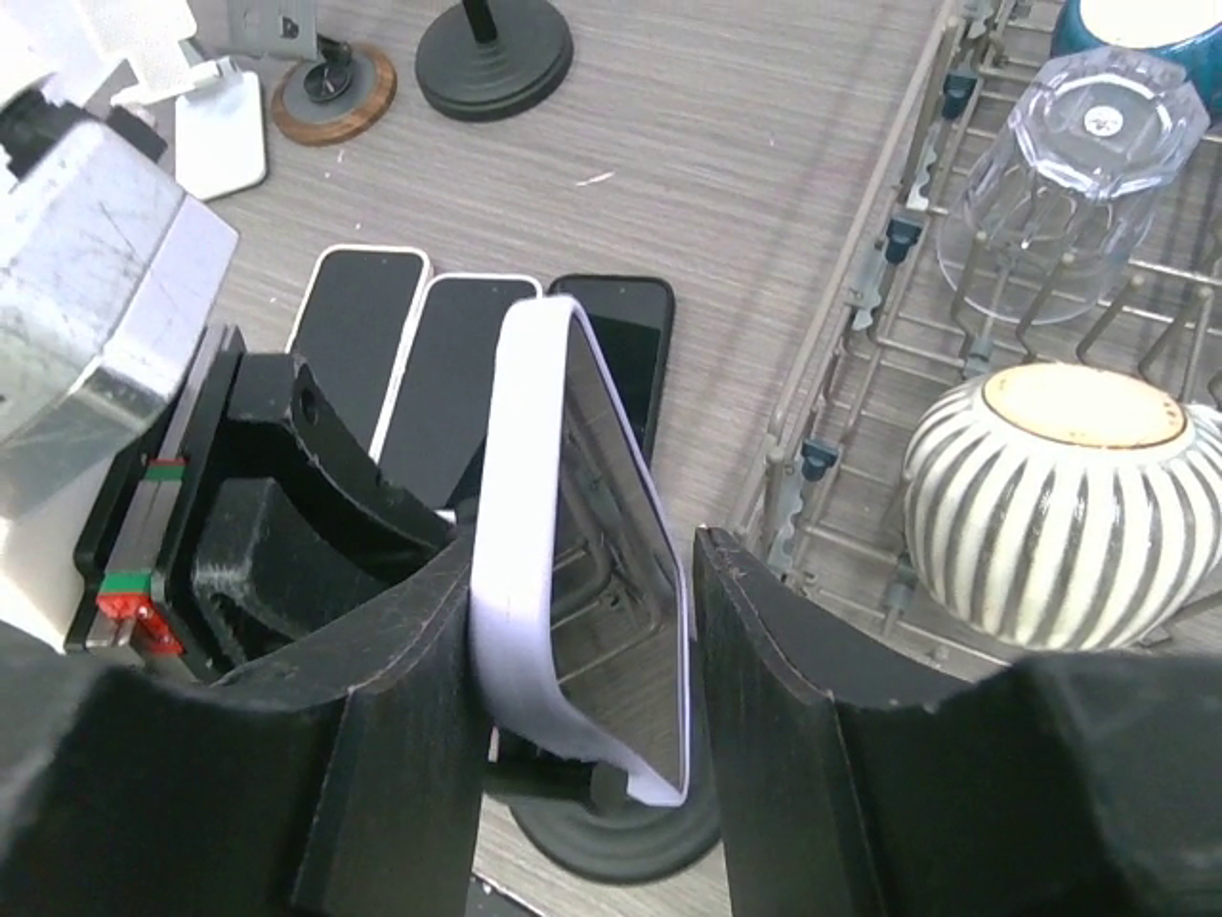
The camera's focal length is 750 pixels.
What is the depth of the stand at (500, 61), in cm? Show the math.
Physical span ≈ 10.9 cm
Opposite edges: (417, 61), (571, 61)
Span in the image = 571 − 417 = 154 px
Depth = focal length × physical span / span in the image = 750 × 10.9 / 154 = 53.1 cm
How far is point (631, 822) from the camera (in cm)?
31.9
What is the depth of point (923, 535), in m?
0.262
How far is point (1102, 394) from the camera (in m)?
0.243
